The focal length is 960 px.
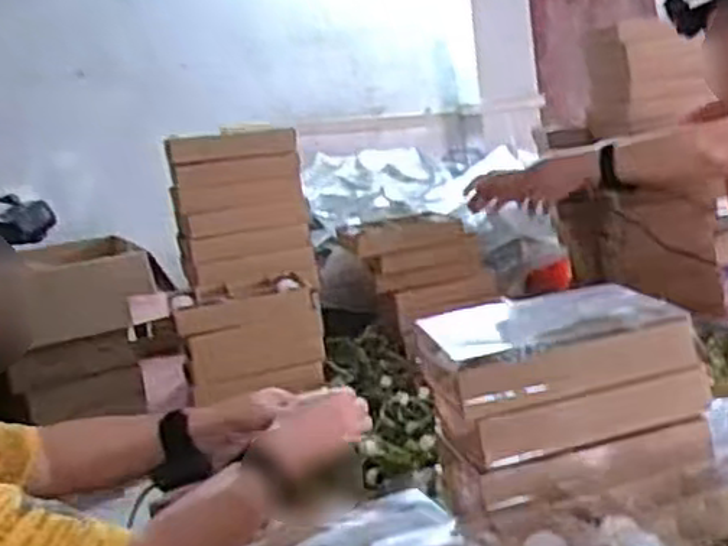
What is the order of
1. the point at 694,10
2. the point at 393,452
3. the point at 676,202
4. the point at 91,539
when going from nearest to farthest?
the point at 91,539 < the point at 393,452 < the point at 694,10 < the point at 676,202

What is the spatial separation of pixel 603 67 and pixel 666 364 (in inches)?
52.75

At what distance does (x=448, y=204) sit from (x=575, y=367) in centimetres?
219.9

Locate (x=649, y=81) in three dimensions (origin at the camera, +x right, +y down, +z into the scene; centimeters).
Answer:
(62.2, -41.9, 204.1)

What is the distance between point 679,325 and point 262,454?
522mm

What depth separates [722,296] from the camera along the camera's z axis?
207.6 cm

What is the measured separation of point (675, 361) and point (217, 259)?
1.183 m

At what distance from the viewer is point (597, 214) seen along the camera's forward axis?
7.070 ft

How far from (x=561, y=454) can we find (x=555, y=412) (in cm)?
3.6

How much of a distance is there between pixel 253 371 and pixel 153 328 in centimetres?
150.1

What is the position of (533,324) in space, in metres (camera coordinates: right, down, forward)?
(0.156, 0.047, 0.867)

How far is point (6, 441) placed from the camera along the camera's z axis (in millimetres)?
1329

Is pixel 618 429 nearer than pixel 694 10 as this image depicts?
Yes

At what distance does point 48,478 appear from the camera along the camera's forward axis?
1.445 metres

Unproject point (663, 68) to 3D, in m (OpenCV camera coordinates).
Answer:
(0.653, -0.448, 2.037)

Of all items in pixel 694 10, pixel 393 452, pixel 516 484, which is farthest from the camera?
pixel 694 10

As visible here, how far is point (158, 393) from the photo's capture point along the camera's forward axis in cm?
236.0

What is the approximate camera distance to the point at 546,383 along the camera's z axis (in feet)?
2.602

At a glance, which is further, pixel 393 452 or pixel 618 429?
pixel 393 452

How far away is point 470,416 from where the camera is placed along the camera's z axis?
774 mm

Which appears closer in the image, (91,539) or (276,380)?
(91,539)

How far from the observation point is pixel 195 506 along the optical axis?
104.6 cm

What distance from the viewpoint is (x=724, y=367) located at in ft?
5.144
